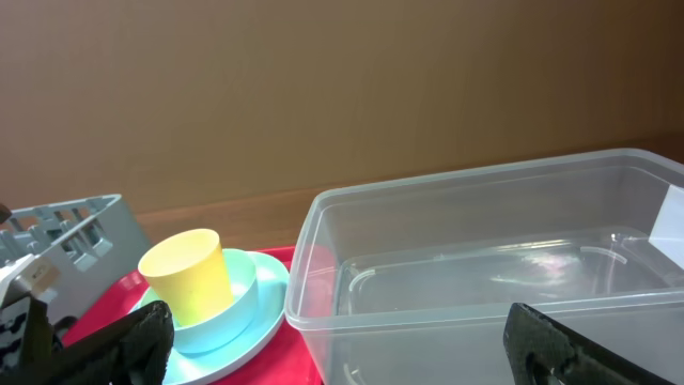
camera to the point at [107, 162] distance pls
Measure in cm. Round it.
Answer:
The point at [107, 162] sits about 66 cm away.
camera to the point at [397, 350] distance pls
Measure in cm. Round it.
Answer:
The point at [397, 350] sits about 22 cm away.
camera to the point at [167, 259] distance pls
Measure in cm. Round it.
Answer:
The point at [167, 259] sits about 33 cm away.
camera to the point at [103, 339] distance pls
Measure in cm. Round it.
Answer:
The point at [103, 339] sits about 7 cm away.
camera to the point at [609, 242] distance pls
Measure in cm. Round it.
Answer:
The point at [609, 242] sits about 36 cm away.
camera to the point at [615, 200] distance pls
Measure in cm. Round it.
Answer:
The point at [615, 200] sits about 34 cm away.
